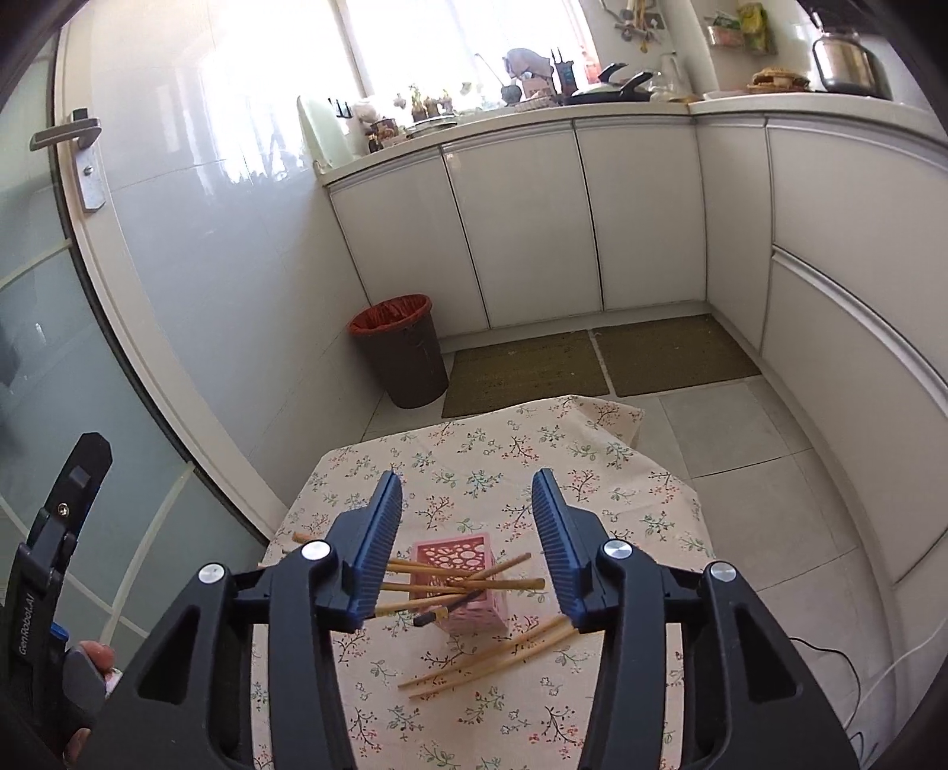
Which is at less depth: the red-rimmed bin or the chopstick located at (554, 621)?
The chopstick is nearer.
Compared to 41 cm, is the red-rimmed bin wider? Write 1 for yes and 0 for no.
0
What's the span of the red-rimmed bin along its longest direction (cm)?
Around 37.1 cm, longest side.
